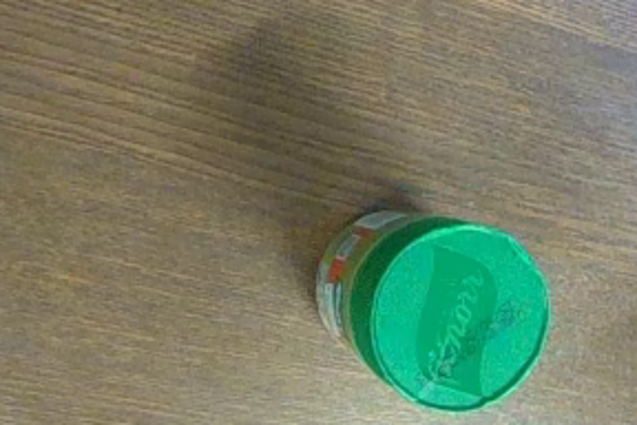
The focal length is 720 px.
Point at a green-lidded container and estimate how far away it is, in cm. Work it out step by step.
Pixel: (430, 286)
Endpoints: (411, 398), (450, 218)
Size in the image = √((450 − 411)² + (398 − 218)²) = 184 px
Real size ≈ 6.2 cm
Distance from the camera = focal length × real size / size in the image = 720 × 6.2 / 184 = 24.3 cm
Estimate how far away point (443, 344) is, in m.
0.24
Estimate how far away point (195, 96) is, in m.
0.31
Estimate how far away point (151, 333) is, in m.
0.31
